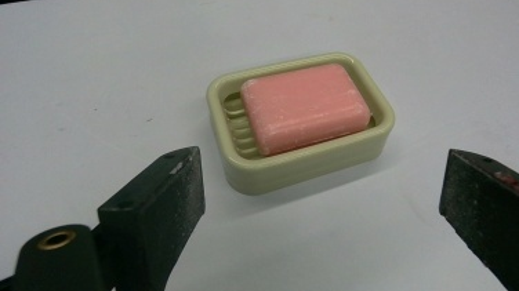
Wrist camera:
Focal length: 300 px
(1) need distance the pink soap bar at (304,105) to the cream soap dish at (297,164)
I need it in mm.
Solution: They're about 38 millimeters apart.
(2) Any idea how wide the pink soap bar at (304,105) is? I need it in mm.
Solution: It's about 74 millimeters across.
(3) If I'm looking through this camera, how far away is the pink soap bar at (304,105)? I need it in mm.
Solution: Maybe 194 millimeters.
